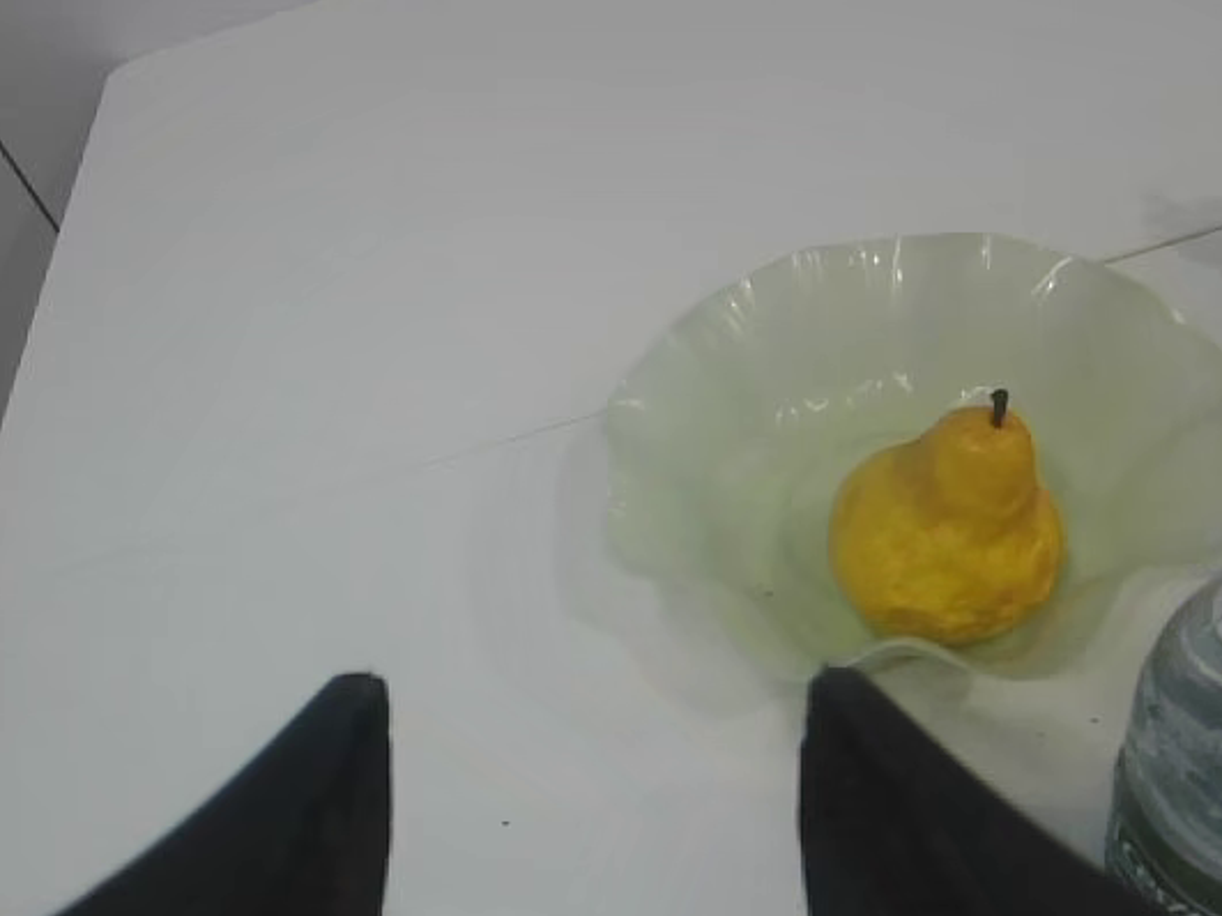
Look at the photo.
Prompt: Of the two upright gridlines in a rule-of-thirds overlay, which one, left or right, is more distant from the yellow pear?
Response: Left.

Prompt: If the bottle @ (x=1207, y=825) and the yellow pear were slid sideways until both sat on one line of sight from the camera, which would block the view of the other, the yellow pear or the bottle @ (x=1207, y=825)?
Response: The bottle.

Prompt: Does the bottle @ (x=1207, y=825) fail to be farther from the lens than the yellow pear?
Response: Yes.

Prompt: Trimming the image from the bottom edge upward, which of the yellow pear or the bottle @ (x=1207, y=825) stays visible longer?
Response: The yellow pear.

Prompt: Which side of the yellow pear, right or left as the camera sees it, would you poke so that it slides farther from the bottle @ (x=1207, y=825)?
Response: Right.

